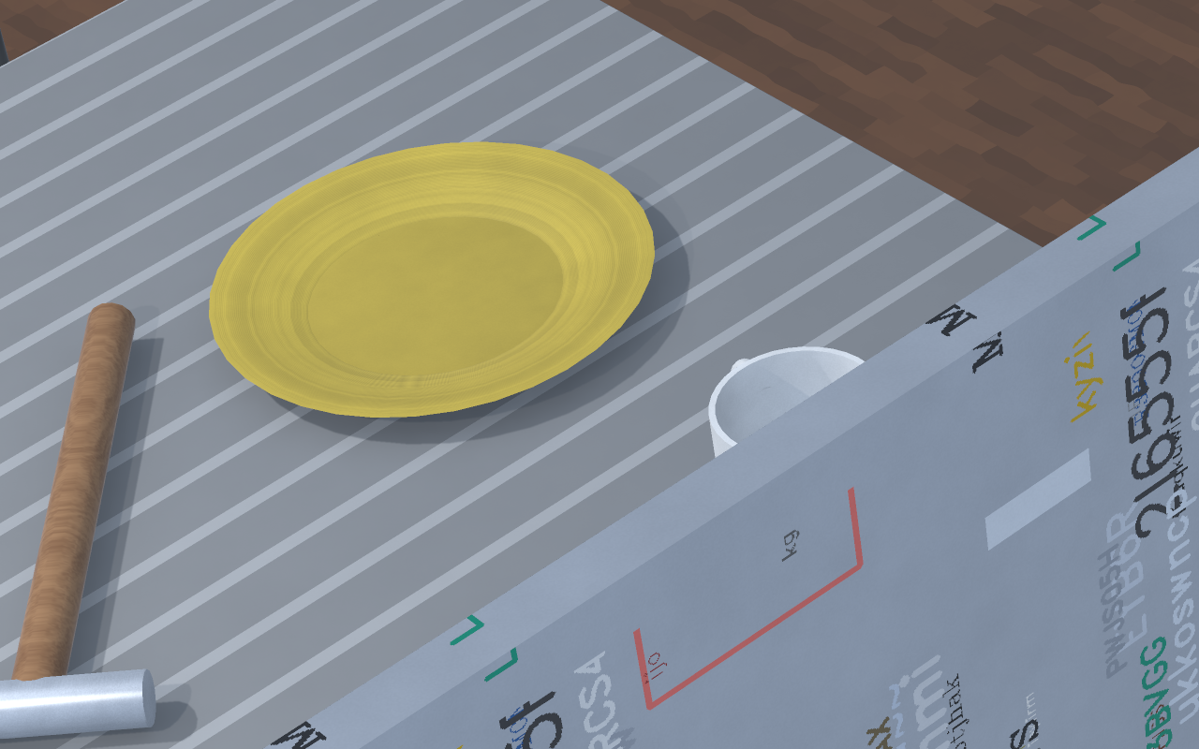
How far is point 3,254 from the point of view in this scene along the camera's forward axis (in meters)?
2.169

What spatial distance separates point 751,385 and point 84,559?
34.2 cm

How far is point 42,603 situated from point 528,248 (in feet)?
1.154

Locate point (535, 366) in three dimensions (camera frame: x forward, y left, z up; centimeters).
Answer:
(200.6, 3.2, 0.4)

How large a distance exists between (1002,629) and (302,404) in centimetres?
79.3

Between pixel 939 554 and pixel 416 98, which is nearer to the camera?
pixel 939 554

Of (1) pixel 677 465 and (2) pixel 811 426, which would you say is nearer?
(2) pixel 811 426

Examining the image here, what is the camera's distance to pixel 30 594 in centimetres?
191.0

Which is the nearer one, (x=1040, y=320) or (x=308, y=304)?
(x=1040, y=320)

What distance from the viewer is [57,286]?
7.019ft

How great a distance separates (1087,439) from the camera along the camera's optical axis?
1246 millimetres

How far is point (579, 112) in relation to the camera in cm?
220.0

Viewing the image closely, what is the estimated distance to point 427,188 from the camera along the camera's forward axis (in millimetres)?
2145

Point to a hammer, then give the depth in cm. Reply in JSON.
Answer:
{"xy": [66, 560], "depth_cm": 192.1}

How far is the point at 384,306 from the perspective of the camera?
2078 millimetres

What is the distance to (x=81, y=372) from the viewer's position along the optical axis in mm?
2037

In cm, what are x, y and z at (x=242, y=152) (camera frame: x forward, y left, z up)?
(221.5, 19.7, 12.3)

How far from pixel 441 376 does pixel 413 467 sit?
0.210ft
